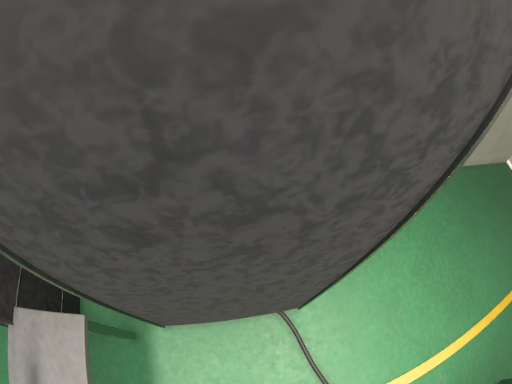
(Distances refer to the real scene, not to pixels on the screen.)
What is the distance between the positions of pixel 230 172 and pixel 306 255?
0.403 meters

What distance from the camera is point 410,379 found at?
123.5 centimetres

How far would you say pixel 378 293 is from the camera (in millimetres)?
1704

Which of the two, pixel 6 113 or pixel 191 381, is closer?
pixel 6 113

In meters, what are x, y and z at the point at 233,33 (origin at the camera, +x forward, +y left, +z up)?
(0.158, 0.017, 0.122)

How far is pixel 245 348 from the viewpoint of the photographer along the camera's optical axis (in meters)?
1.441

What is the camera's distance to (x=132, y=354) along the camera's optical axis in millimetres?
1317

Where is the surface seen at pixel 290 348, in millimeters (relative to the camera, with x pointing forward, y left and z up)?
(1453, -243, -1102)

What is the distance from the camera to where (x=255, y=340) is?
1.480 m

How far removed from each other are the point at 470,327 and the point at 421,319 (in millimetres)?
710

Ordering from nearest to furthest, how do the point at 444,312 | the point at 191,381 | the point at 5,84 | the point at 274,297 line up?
the point at 5,84, the point at 274,297, the point at 191,381, the point at 444,312

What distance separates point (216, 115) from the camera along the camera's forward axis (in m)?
0.221

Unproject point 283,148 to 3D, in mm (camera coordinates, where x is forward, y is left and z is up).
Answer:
(274, -32, 50)

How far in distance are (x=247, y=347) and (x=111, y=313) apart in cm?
106.3

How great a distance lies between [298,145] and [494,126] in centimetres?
379.0

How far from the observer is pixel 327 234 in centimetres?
51.7

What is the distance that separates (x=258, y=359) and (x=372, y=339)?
88.3 cm

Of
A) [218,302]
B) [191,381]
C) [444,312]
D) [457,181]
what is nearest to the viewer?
[218,302]

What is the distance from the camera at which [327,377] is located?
131.7 cm

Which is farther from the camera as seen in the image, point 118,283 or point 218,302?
point 218,302

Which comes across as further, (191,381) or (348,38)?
(191,381)

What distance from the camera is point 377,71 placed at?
20.3 cm

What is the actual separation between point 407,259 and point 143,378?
239.4 cm
